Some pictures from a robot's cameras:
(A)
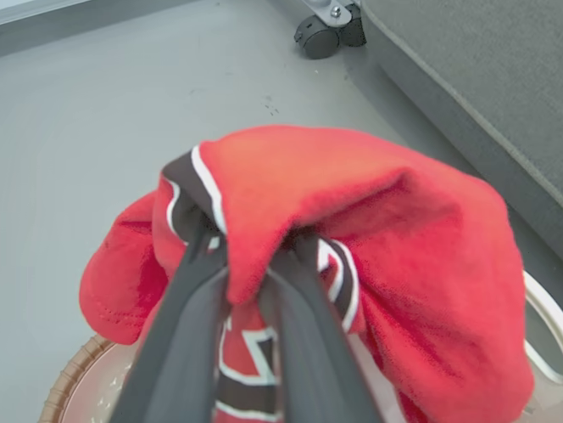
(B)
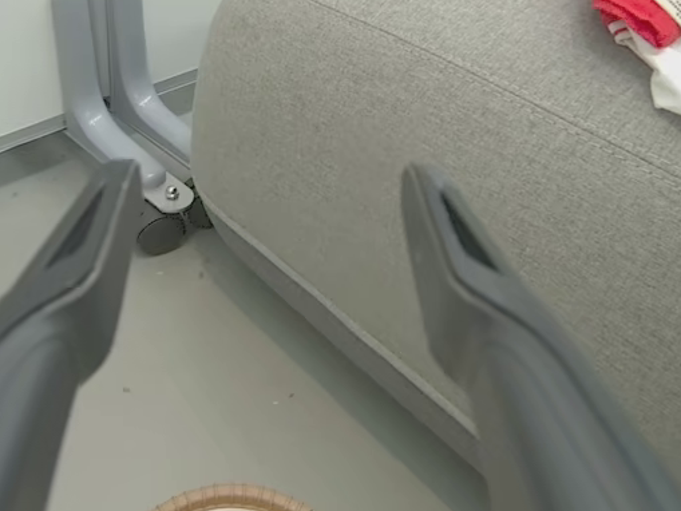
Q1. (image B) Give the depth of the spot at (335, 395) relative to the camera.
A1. ~61.0 cm

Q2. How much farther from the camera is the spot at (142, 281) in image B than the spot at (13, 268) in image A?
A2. 25.6 cm

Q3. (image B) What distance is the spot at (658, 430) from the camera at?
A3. ~37.5 cm

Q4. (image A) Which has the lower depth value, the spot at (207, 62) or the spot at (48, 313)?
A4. the spot at (48, 313)

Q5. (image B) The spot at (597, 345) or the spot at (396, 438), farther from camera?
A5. the spot at (396, 438)

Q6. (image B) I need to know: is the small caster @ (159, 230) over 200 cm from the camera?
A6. no

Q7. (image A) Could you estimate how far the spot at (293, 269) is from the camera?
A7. ~7.6 cm

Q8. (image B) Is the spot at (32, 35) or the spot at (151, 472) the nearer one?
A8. the spot at (151, 472)

